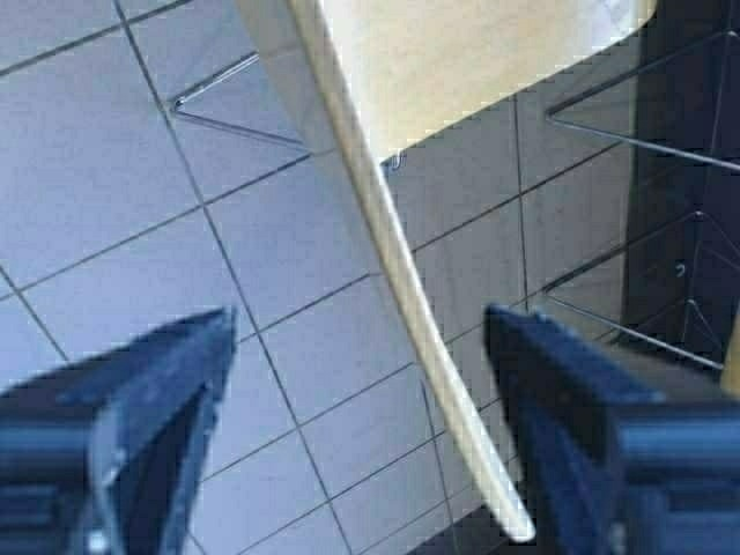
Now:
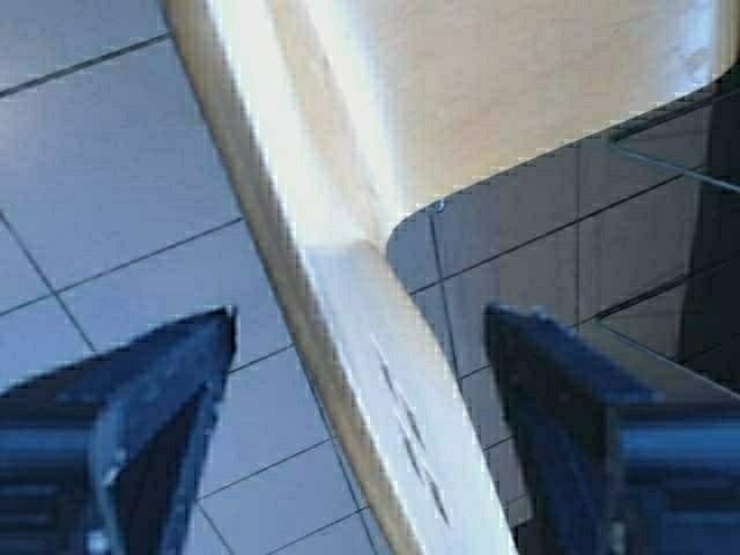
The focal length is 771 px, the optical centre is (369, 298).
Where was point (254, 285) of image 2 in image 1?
[215, 274]
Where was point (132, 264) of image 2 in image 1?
[94, 258]
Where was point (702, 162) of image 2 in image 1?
[630, 134]
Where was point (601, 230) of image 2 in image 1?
[543, 202]
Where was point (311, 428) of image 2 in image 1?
[278, 417]
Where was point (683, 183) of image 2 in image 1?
[615, 154]
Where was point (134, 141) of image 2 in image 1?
[92, 134]
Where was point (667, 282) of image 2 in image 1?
[607, 252]
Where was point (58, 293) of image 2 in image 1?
[21, 291]
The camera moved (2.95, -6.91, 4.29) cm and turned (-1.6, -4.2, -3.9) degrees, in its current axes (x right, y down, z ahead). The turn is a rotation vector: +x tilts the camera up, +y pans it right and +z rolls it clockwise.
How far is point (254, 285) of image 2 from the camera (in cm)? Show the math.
Same point in image 1: (215, 274)
Lens distortion: small
With the camera's turn undone = (215, 274) rotated by (1.6, 4.2, 3.9) degrees = (275, 244)
Shift in y = 244 − 285 = -41 px
Pixels from centre = 244 − 298 = -54 px
Depth = (focal length × move down − pixels from centre × move ahead) ÷ shift = (771 × (-6.91) − (-54) × 4.29) ÷ (-41) = (-5327.61 − (-231.66)) ÷ (-41) = -5095.95 ÷ (-41) = 124.3 cm
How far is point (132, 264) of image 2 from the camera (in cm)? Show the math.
Same point in image 1: (94, 258)
Lens distortion: small
With the camera's turn undone = (94, 258) rotated by (1.6, 4.2, 3.9) degrees = (160, 221)
Shift in y = 221 − 264 = -43 px
Pixels from centre = 221 − 298 = -77 px
Depth = (focal length × move down − pixels from centre × move ahead) ÷ shift = (771 × (-6.91) − (-77) × 4.29) ÷ (-43) = (-5327.61 − (-330.33)) ÷ (-43) = -4997.28 ÷ (-43) = 116.2 cm
